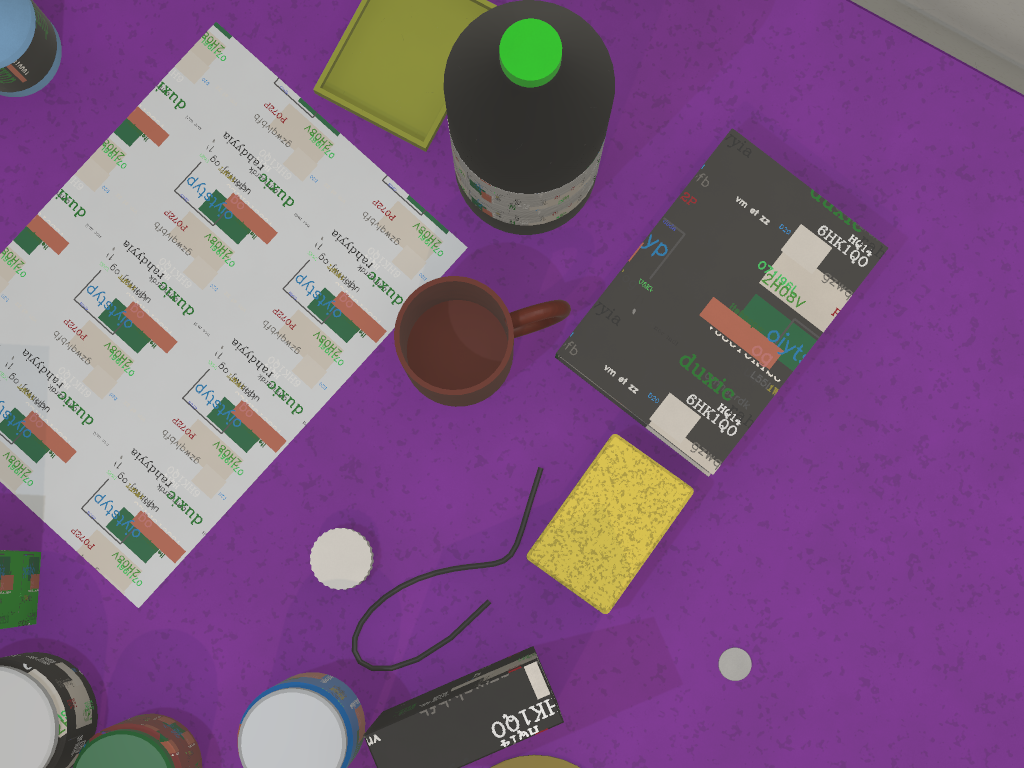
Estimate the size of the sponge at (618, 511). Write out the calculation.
Actual size: about 9.1 cm
Opposite edges: (565, 586), (654, 461)
Size in pixels = sqrt((654 - 565)^2 + (586 - 461)^2) = 153 px
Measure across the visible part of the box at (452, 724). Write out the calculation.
Actual size: about 10.0 cm
Opposite edges: (374, 759), (549, 683)
Size in pixels = sqrt((549 - 374)^2 + (759 - 683)^2) = 191 px
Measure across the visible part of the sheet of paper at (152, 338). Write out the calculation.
Actual size: about 29.7 cm
Opposite edges: (13, 492), (340, 133)
Size in pixels = sqrt((340 - 13)^2 + (492 - 133)^2) = 486 px
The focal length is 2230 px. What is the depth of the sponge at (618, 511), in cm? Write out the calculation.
Distance = focal length * actual size / size in pixels = 2230 * 9.1 / 153 = 132.6 cm
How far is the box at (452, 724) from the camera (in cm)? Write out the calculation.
Distance = focal length * actual size / size in pixels = 2230 * 10.0 / 191 = 116.8 cm
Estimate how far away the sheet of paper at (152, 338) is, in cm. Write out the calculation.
Distance = focal length * actual size / size in pixels = 2230 * 29.7 / 486 = 136.3 cm
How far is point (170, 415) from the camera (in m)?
1.361
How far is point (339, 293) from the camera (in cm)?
136.7
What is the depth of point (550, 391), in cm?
136.3
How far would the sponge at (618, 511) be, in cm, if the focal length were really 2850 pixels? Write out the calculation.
Distance = focal length * actual size / size in pixels = 2850 * 9.1 / 153 = 169.5 cm
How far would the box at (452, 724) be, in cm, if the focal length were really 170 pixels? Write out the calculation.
Distance = focal length * actual size / size in pixels = 170 * 10.0 / 191 = 8.9 cm
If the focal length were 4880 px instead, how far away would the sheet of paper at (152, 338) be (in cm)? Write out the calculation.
Distance = focal length * actual size / size in pixels = 4880 * 29.7 / 486 = 298.2 cm
